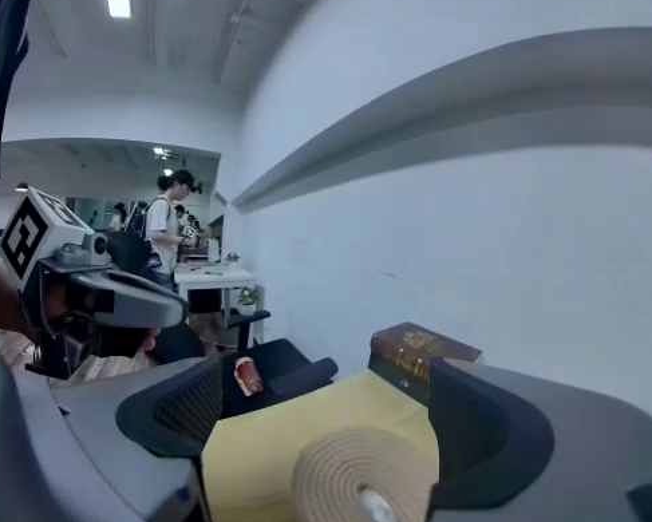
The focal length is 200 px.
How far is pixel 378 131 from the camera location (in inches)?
25.08

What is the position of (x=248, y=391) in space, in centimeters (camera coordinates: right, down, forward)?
(-31.1, 52.3, 70.2)

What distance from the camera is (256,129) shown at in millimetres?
1475

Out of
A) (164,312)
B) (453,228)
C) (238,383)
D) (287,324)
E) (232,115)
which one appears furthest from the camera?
(232,115)

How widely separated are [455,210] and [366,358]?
22.16 inches

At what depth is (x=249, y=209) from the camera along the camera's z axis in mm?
2000

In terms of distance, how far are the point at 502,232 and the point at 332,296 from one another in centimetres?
64.6

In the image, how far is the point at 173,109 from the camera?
5.379 feet

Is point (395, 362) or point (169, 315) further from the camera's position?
point (395, 362)

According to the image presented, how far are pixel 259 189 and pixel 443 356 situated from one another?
5.402 feet

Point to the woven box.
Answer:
(362, 499)

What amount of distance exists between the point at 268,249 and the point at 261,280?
0.919 feet

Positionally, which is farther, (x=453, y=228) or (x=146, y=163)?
(x=146, y=163)

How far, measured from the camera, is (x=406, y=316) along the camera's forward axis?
1.860 ft

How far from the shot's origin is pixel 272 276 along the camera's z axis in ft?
4.629

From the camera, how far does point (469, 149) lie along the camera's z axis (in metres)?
0.414

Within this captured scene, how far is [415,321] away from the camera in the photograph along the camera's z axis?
54.0cm

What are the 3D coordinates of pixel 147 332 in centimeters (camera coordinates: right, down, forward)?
(-18.0, 7.2, 16.0)
